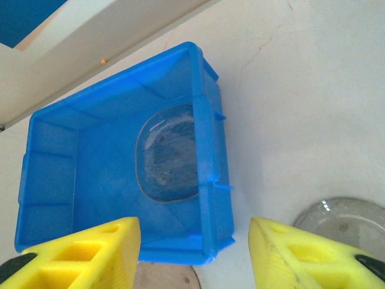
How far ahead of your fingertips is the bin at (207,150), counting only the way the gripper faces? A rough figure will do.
Around 0.14 m.
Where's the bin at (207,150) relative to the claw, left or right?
Right.
